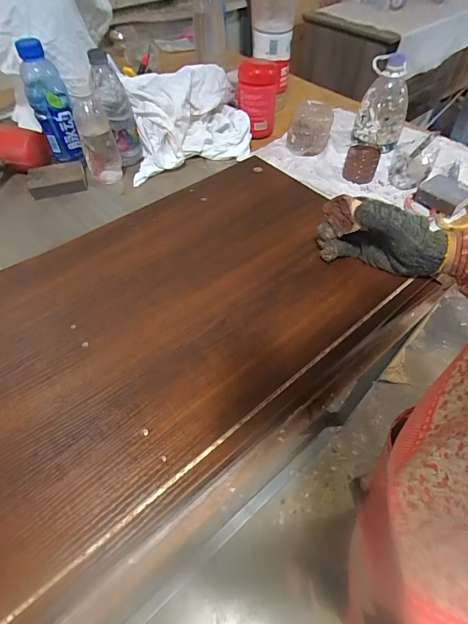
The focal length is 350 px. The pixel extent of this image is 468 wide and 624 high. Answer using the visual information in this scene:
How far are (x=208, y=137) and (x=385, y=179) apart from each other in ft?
1.245

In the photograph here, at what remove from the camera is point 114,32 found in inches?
51.98

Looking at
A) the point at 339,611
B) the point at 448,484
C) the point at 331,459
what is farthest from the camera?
the point at 331,459

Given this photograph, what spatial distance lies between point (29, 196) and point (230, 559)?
40.04 inches

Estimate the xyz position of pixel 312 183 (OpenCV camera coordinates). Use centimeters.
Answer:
(15.4, -25.1, 67.4)

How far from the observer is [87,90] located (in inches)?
23.26

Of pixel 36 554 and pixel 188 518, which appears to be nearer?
pixel 36 554

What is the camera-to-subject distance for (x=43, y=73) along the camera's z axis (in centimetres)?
63.4

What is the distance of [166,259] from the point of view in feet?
1.539

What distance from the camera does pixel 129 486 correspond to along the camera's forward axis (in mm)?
302

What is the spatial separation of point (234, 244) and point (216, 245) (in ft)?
0.085

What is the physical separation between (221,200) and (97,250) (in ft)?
0.661

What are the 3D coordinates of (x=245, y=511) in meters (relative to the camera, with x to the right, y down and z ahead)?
(0.034, 0.605, 1.047)

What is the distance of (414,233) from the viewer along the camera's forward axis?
1.302 feet

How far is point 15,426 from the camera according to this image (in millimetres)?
331

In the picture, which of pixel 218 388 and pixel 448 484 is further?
pixel 218 388

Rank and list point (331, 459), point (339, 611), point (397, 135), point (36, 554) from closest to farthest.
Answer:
1. point (36, 554)
2. point (397, 135)
3. point (339, 611)
4. point (331, 459)

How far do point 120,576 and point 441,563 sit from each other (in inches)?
10.66

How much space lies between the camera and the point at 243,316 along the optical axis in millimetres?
411

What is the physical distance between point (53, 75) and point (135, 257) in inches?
17.55

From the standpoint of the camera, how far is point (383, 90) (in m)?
0.684

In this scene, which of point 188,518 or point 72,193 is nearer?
point 188,518

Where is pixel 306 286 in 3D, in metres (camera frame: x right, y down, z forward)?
(0.092, -0.033, 0.439)
